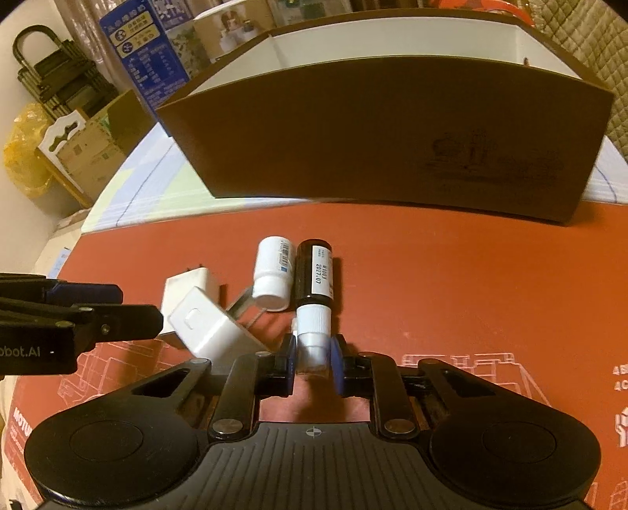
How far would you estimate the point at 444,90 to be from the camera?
12.8cm

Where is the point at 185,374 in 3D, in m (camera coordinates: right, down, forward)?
(-0.040, 0.032, 0.081)

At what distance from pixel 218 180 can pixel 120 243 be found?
0.172 m

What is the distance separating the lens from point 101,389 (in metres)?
0.201

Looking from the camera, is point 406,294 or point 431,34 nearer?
point 406,294

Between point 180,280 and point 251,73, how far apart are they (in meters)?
0.277

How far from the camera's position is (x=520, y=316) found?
149 mm

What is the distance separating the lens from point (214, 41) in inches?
14.52

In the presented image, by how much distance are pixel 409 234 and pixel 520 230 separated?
0.089m

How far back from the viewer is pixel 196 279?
20.4 cm

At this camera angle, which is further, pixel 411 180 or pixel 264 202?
pixel 264 202

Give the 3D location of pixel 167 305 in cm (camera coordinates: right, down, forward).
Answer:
(-10.9, 2.5, 19.9)

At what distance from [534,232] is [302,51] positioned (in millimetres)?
371

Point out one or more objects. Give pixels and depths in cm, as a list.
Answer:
- brown box [392,129]: 16.5 cm
- white bottle [273,270]: 18.9 cm
- white plug adapter [207,326]: 13.8 cm
- red sheet [451,282]: 17.7 cm
- dark bottle [314,274]: 16.3 cm

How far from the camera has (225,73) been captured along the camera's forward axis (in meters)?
0.265

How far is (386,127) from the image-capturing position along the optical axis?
165mm

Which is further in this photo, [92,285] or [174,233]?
[174,233]

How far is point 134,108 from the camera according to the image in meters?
0.910
